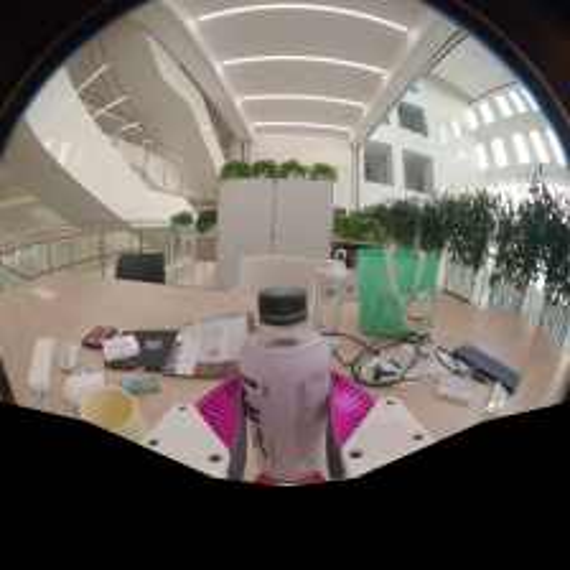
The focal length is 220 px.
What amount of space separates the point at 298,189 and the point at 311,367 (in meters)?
2.921

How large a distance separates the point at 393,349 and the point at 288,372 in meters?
0.535

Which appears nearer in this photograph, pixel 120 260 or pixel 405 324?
pixel 405 324

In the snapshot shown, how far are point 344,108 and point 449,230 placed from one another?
4.720 meters

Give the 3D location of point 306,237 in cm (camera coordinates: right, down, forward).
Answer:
(26.2, -59.6, 284.6)

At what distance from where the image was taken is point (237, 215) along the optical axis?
9.316 ft

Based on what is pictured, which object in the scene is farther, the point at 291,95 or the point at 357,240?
the point at 291,95

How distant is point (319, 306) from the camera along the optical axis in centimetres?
61.2

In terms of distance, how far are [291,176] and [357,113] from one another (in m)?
4.430

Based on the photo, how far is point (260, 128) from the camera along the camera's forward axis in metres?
6.343

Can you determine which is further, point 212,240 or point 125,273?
point 212,240

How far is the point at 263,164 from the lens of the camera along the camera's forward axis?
9.106ft

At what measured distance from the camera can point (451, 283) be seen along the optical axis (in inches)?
107.18

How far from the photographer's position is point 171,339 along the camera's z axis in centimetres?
50.4

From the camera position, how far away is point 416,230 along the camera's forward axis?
350.6cm

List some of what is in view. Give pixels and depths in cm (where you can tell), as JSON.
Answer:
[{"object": "cluttered table", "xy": [522, 326]}, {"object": "translucent green container", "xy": [382, 288], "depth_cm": 60.0}, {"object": "yellow cup", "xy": [108, 408]}, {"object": "clear bottle", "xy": [286, 388]}, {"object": "white planter wall", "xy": [276, 225], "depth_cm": 284.0}]

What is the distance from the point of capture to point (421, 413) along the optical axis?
29.2 centimetres

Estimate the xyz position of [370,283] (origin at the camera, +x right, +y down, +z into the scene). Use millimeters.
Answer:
(244, 0, 616)
